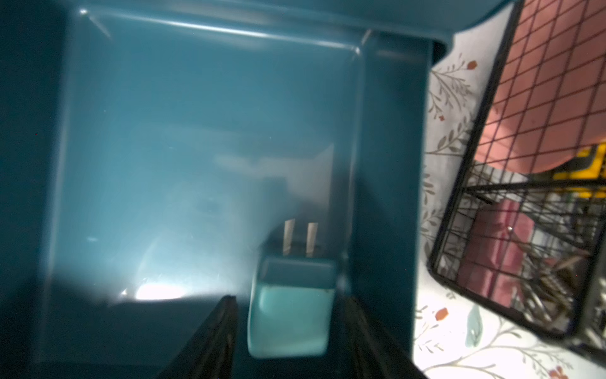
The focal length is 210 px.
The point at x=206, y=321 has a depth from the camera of 74 mm.
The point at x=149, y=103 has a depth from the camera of 124 mm.
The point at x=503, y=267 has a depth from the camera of 111 mm.
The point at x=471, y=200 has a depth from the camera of 144 mm.
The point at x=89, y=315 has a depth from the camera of 120 mm.
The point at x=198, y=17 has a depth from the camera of 123 mm.
